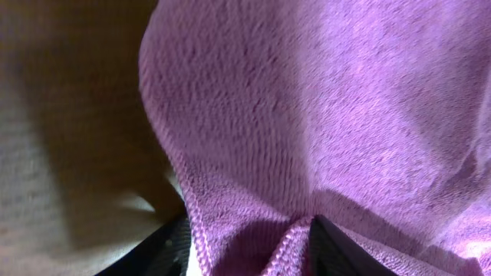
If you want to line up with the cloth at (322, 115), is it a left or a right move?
right
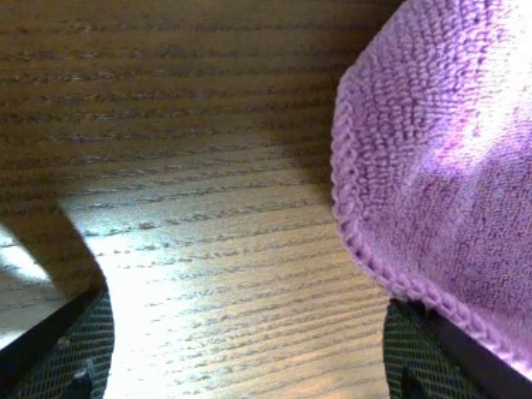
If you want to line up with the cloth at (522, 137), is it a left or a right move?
right
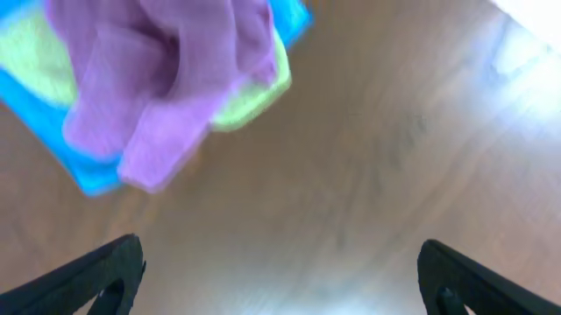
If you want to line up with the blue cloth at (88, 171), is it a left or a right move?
left
